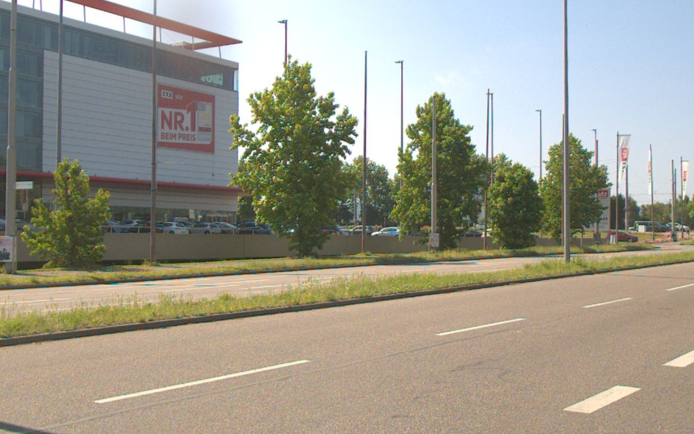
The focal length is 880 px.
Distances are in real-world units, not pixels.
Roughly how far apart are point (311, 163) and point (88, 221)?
14.5 m

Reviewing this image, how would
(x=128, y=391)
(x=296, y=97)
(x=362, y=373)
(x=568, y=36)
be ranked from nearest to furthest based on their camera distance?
(x=128, y=391) < (x=362, y=373) < (x=568, y=36) < (x=296, y=97)

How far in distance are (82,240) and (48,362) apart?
2570 centimetres

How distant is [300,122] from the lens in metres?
46.6

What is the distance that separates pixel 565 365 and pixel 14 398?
5.84 meters

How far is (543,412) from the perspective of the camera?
749cm

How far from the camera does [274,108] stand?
154 ft

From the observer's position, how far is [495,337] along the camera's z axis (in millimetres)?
12570

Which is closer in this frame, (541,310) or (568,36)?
(541,310)

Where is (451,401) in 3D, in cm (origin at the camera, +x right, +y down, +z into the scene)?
(94, 158, 795)

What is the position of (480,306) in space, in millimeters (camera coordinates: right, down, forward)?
(2599, 1654, 17182)

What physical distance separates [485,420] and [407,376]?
206cm

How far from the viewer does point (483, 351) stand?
11.1 metres

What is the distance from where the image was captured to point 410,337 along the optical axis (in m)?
12.3

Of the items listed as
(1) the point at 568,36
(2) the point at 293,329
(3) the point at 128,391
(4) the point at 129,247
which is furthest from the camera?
(4) the point at 129,247

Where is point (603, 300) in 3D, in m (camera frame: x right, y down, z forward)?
(5.48, 1.70, 18.87)

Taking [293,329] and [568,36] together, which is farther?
[568,36]

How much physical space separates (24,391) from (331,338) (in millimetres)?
4832

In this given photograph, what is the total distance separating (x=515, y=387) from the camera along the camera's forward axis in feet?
28.6

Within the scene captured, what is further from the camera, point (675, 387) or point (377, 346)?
point (377, 346)

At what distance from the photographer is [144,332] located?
12521mm

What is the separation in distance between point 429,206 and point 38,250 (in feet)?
95.4

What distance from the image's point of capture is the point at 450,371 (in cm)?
953
